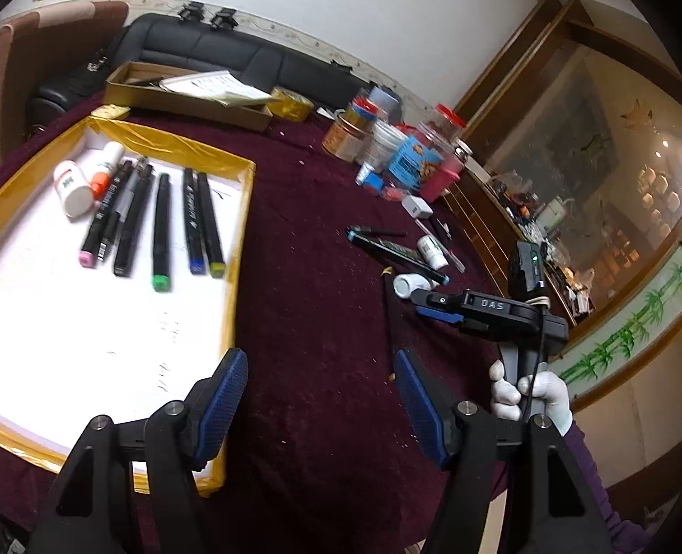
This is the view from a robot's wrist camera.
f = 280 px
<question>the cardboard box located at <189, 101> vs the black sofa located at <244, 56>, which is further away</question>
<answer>The black sofa.</answer>
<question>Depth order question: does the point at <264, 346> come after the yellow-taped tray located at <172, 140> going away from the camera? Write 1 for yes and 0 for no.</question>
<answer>0</answer>
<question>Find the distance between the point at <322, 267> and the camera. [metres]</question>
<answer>Approx. 0.308 metres.</answer>
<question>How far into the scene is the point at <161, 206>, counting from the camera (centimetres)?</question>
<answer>Approx. 21.1 centimetres.</answer>
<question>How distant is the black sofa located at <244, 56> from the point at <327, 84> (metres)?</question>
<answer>Approx. 0.498 metres.</answer>
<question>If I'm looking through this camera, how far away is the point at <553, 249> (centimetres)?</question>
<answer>Approx. 94.3 centimetres.</answer>
